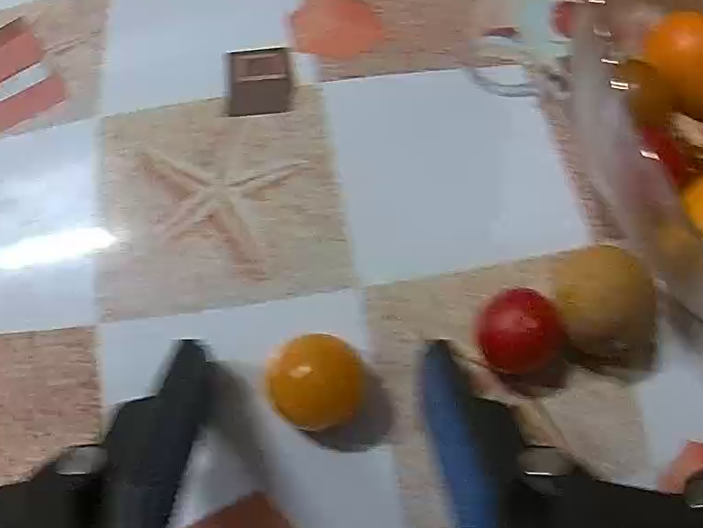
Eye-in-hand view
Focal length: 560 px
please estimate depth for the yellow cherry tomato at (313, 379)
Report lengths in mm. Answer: About 109 mm from the camera.
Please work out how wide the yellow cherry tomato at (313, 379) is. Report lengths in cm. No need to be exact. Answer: roughly 2 cm
